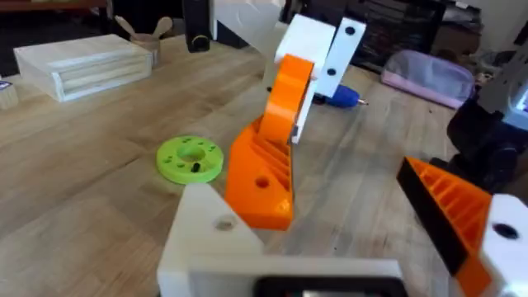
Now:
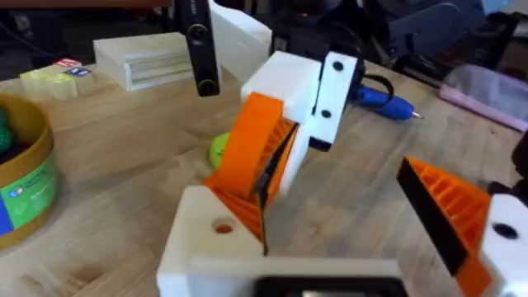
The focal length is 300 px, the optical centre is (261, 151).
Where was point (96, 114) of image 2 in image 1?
[23, 131]
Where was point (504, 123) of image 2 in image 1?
[440, 102]
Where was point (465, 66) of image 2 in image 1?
[402, 51]
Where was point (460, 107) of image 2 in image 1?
[401, 91]
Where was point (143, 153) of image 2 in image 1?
[82, 168]
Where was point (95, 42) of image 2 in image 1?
[16, 50]
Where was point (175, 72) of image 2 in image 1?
[112, 77]
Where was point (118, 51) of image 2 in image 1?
[43, 59]
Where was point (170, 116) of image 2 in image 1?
[110, 126]
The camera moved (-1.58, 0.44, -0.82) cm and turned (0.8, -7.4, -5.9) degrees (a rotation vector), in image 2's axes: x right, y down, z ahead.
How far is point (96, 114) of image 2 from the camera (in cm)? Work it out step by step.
Match in image 1: (23, 131)
Lens distortion: small
Corrected for the turn = (23, 131) rotated by (-0.8, 7.4, 5.9) degrees = (83, 116)
Shift in x = 83 - 96 = -13 px
Pixels from centre = 83 - 261 = -178 px
Depth = (focal length × move right - pixels from centre × move ahead) / shift = (300 × (-1.58) - (-178) × (-0.82)) / (-13) = (-474 - 145.96) / (-13) = -619.96 / (-13) = 47.7 cm
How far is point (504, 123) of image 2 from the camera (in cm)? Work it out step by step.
Match in image 1: (440, 102)
Lens distortion: small
Corrected for the turn = (440, 102) rotated by (-0.8, 7.4, 5.9) degrees = (501, 124)
Shift in x = 501 - 504 = -3 px, too small to triangulate
Depth by eye ≈ 75.5 cm
